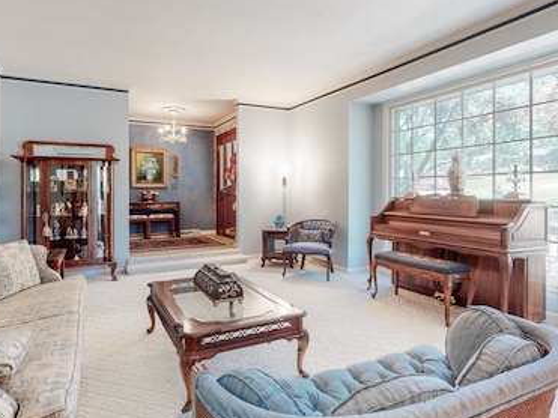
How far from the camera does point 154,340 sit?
282 cm

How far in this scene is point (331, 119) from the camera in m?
5.27

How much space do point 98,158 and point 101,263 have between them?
1.36 m

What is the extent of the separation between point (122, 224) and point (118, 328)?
7.83ft

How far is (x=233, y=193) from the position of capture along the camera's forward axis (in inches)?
276

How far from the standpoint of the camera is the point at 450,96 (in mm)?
4160

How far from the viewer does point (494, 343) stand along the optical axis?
1130 millimetres

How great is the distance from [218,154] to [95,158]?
347 cm

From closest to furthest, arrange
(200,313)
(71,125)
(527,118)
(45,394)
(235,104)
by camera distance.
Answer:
(45,394) → (200,313) → (527,118) → (71,125) → (235,104)

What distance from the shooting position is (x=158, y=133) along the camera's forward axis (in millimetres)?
7841

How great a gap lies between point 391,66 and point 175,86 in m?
2.95

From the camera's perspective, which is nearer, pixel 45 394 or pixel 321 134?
pixel 45 394

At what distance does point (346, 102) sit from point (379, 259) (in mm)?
2273

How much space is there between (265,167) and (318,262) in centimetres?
178

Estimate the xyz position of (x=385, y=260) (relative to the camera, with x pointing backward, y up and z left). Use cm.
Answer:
(-382, -53, -111)

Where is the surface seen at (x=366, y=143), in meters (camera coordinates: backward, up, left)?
(-5.09, 0.95, -1.23)

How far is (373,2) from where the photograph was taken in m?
2.79

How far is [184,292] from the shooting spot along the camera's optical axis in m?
2.72

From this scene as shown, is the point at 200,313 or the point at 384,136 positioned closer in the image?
the point at 200,313

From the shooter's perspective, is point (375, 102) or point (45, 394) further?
point (375, 102)

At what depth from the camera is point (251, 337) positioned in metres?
2.07

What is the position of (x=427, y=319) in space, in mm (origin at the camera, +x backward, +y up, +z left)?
(-3326, -986, -1336)

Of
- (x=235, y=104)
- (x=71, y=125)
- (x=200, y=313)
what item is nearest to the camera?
(x=200, y=313)
